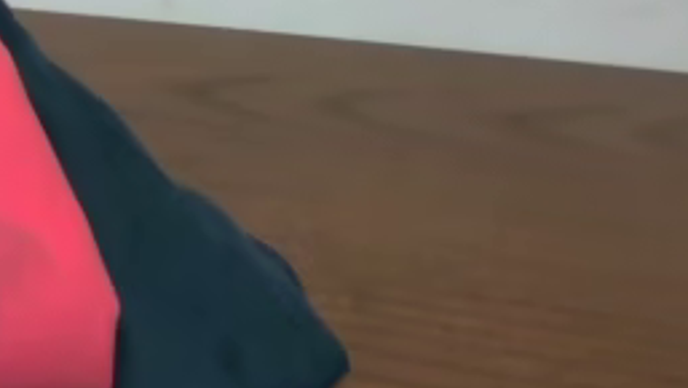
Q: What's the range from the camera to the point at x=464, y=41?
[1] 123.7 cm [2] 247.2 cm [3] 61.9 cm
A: 3
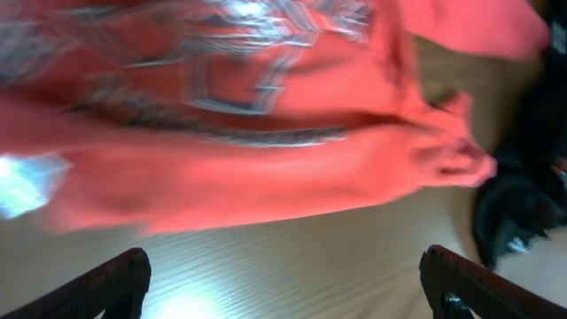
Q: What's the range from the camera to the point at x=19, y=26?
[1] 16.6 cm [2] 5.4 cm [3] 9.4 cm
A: 1
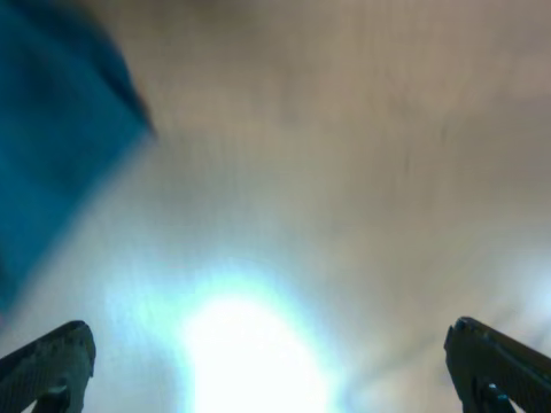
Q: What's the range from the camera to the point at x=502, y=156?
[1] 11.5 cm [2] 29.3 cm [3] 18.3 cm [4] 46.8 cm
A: 2
